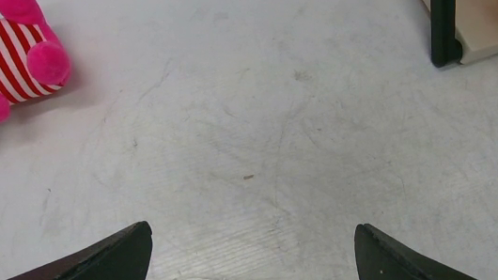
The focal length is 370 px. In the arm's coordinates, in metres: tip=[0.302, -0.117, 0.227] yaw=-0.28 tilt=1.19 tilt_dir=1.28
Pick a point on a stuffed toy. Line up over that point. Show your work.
Stuffed toy: pixel (19, 62)
Going straight down, the gripper lands at: (257, 272)
Gap right in the picture ≈ -0.226 m
Gap up in the picture ≈ 0.181 m
Picture right, in the arm's axes = (cos(yaw), sin(yaw)) = (cos(-0.28), sin(-0.28)) = (0.961, -0.276)
Picture up, in the arm's axes = (-sin(yaw), cos(yaw)) = (0.276, 0.961)
Move = gap right × picture right + gap up × picture up = -0.226 × (0.961, -0.276) + 0.181 × (0.276, 0.961) = (-0.167, 0.236) m
Goal = tip + move = (0.302, -0.117) + (-0.167, 0.236) = (0.135, 0.119) m
Distance to move = √((-0.167)² + 0.236²) = 0.289 m
Already lined up (within 0.02 m)? 0.289 ≥ 0.02, so no
